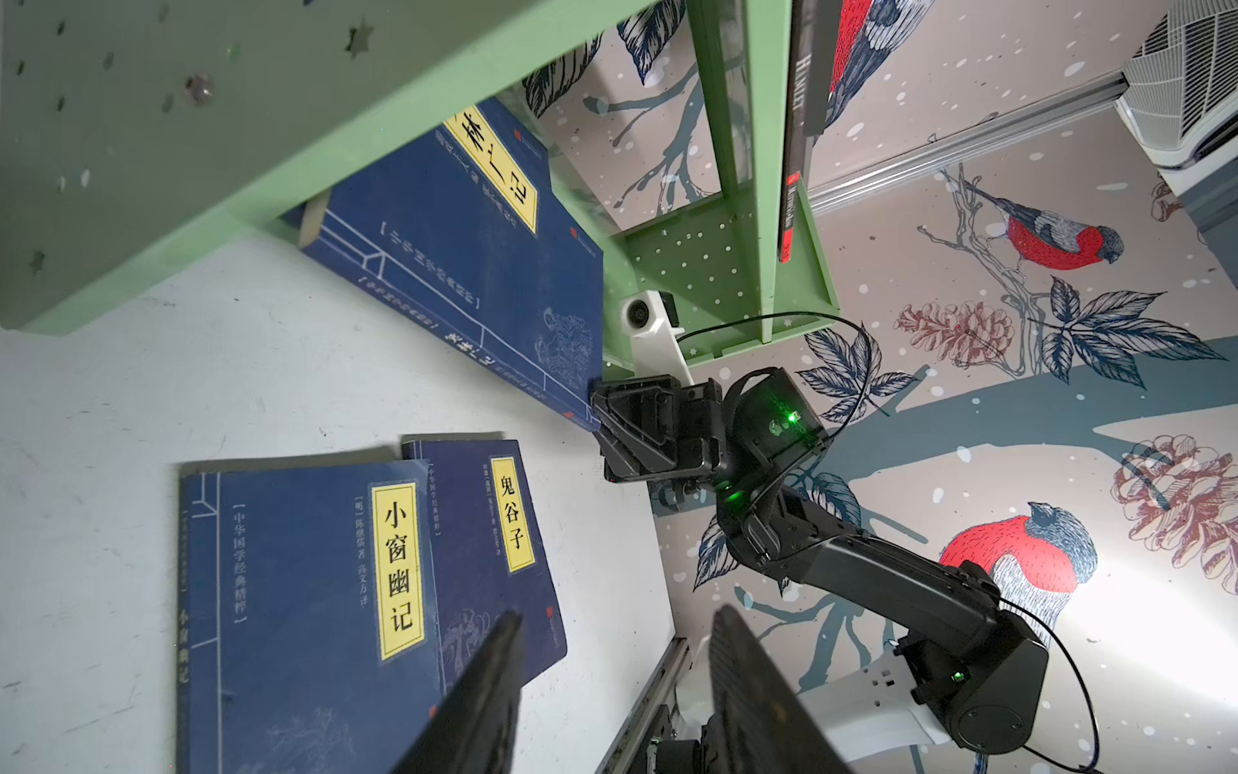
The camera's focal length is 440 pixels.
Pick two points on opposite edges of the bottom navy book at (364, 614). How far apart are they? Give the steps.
Real size ~ 25.9 cm
Opposite edges: (177, 637), (553, 591)
Apparent size = sqrt((553 - 177)**2 + (637 - 591)**2) = 379 px
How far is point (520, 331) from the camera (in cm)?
23.0
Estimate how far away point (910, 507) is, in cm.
74.3
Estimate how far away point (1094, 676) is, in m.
0.640
